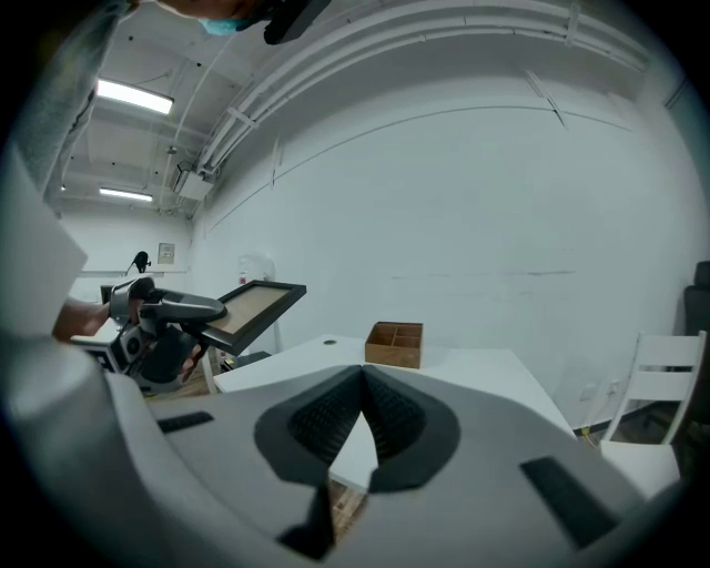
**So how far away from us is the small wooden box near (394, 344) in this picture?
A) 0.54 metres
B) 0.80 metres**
A) 0.54 metres

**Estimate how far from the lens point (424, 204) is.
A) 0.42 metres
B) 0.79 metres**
B) 0.79 metres

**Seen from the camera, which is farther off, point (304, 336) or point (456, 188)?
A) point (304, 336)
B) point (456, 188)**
A) point (304, 336)

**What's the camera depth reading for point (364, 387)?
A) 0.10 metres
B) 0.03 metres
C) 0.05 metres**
A) 0.10 metres

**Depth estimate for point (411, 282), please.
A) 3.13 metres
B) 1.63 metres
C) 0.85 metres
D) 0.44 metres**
C) 0.85 metres

